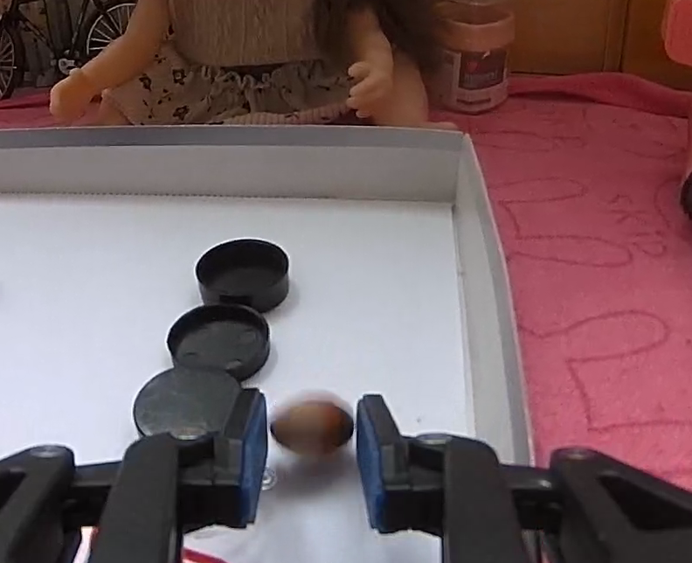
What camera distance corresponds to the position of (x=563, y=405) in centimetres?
19.6

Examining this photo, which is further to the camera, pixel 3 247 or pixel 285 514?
pixel 3 247

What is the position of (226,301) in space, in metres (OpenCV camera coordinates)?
(-0.041, 0.007, 0.224)

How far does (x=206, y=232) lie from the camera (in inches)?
10.63

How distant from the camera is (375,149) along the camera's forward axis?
27.7 centimetres

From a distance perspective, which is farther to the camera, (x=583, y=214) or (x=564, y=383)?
(x=583, y=214)

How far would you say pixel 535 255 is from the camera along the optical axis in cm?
26.0

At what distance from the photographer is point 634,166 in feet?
1.067

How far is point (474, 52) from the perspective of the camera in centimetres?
35.0

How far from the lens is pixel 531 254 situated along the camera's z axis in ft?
0.857

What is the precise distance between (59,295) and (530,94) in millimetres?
311

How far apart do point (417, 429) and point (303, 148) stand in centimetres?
14.3

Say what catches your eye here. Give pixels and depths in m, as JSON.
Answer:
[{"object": "blurred brown nut", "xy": [312, 426], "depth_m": 0.172}]

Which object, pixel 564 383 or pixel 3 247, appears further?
pixel 3 247

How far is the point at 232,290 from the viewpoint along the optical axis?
228 mm

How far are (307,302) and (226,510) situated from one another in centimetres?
14.3

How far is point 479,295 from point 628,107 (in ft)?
0.832

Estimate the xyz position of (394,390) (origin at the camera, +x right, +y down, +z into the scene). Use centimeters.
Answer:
(1.5, 3.4, 20.0)
